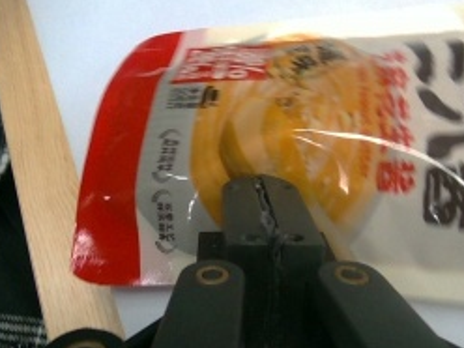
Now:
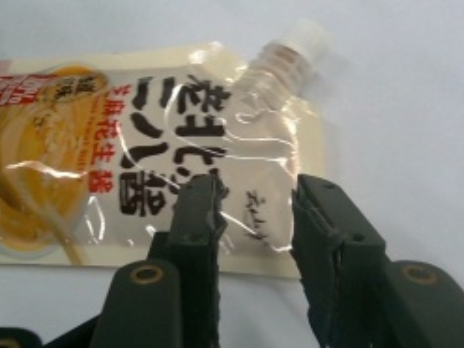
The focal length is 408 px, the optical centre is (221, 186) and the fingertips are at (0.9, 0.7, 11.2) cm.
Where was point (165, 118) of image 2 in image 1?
[461, 95]
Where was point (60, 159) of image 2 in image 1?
[331, 142]
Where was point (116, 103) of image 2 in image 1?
[394, 71]
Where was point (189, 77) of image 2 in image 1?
out of view
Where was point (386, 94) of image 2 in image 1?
out of view
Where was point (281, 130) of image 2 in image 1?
out of view
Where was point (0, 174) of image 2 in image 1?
[244, 165]
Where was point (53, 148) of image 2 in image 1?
[316, 127]
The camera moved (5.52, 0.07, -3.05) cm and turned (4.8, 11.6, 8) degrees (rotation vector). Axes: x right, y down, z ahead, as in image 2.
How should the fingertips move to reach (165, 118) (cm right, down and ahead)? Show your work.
Same point in image 1: (461, 95)
Lens distortion: small
Corrected for the turn = (461, 95) rotated by (-4.8, -11.6, -8) degrees = (347, 113)
Parallax in x = 347 - 165 = 182 px
Pixels from centre = 347 - 221 = 126 px
Depth = (focal length · move right - pixels from centre · move ahead) / parallax = (408 · 5.52 - 126 · (-3.05)) / 182 = (2252.16 - (-384.3)) / 182 = 2636.46 / 182 = 14.5 cm
Right of the camera = (x - centre x) · depth / focal length = (165 - 221) · 14.5 / 408 = -2.0 cm
Down from the camera = (y - centre y) · depth / focal length = (118 - 186) · 14.5 / 408 = -2.4 cm
From the fingertips = (right, down, depth) - fingertips = (-2.0, -2.4, 14.5) - (0.9, 0.7, 11.2) = (-2.9, -3.1, 3.3) cm
Between the fingers? no
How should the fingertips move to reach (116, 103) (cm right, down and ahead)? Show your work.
Same point in image 1: (394, 71)
Lens distortion: small
Corrected for the turn = (394, 71) rotated by (-4.8, -11.6, -8) degrees = (287, 97)
Parallax in x = 287 - 116 = 171 px
Pixels from centre = 287 - 221 = 66 px
Depth = (focal length · move right - pixels from centre · move ahead) / parallax = (408 · 5.52 - 66 · (-3.05)) / 171 = (2252.16 - (-201.3)) / 171 = 2453.46 / 171 = 14.3 cm
Right of the camera = (x - centre x) · depth / focal length = (116 - 221) · 14.3 / 408 = -3.7 cm
Down from the camera = (y - centre y) · depth / focal length = (103 - 186) · 14.3 / 408 = -2.9 cm
From the fingertips = (right, down, depth) - fingertips = (-3.7, -2.9, 14.3) - (0.9, 0.7, 11.2) = (-4.6, -3.6, 3.1) cm
Between the fingers? no
